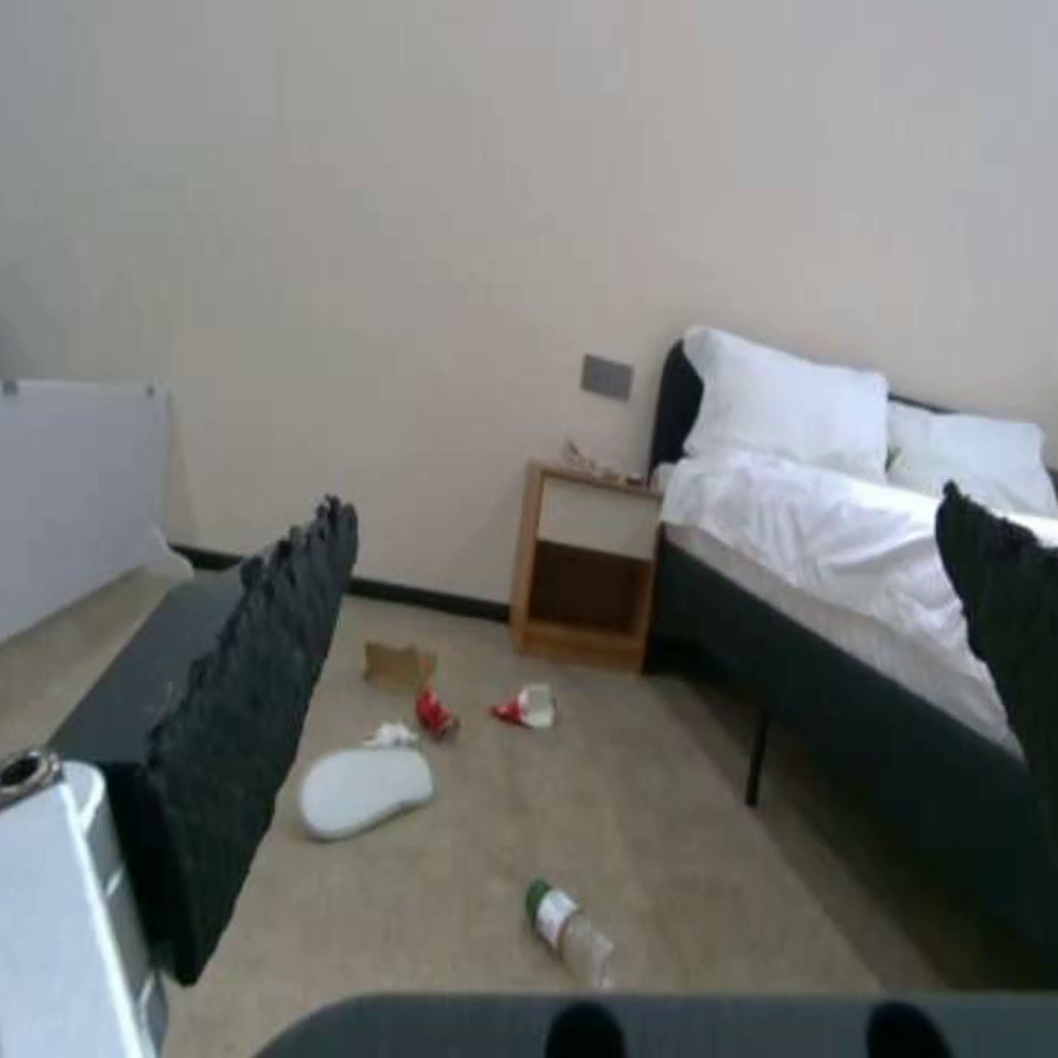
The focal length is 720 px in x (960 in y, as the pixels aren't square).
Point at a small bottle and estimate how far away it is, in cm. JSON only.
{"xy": [556, 916], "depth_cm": 100.3}
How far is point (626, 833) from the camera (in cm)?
137.5
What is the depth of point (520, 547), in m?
2.462
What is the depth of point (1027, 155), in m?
2.729
